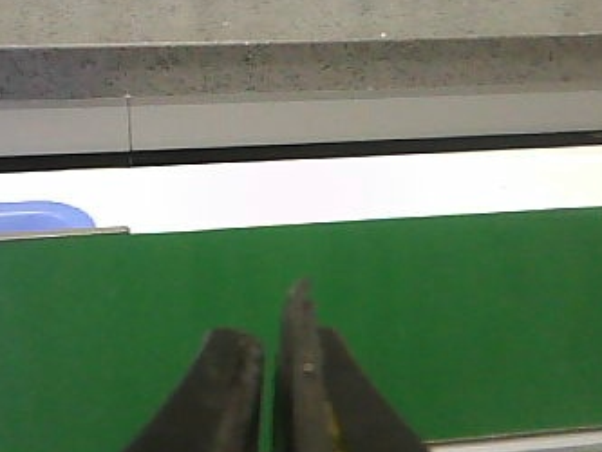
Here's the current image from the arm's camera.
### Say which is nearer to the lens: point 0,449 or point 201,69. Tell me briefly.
Of point 0,449 and point 201,69, the camera is closer to point 0,449.

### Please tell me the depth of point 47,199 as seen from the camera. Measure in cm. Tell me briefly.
The distance between the lens and point 47,199 is 58.9 cm.

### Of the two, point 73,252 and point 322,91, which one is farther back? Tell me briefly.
Of point 73,252 and point 322,91, the one sitting further away is point 322,91.

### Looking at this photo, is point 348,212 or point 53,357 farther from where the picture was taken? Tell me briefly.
For point 348,212 versus point 53,357, the deeper object is point 348,212.

